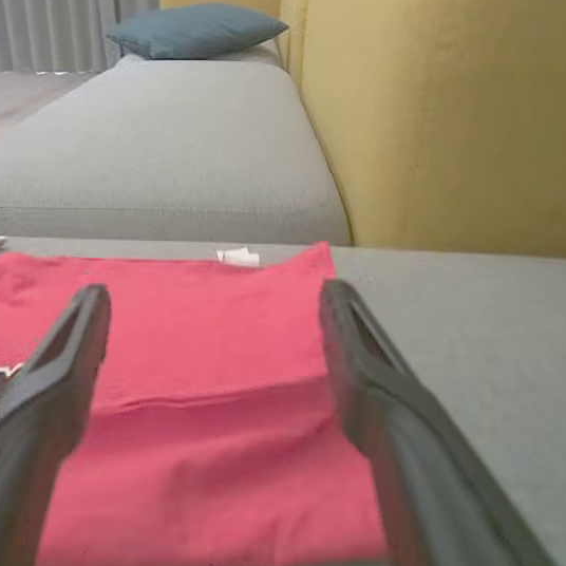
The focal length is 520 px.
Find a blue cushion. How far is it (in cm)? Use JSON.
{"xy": [200, 32], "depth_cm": 161.6}
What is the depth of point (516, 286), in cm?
37.2
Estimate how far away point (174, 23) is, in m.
1.66
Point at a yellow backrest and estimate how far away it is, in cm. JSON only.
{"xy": [532, 13], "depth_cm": 43.1}
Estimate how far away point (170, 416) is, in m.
0.22
